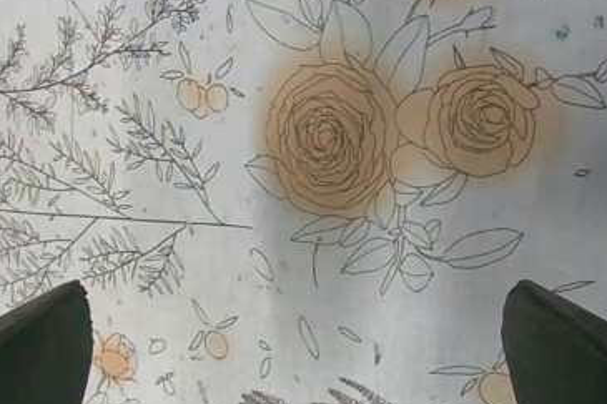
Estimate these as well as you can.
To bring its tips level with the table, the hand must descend 4.4 cm.
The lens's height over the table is 16.5 cm.
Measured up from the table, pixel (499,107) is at 0.0 cm.
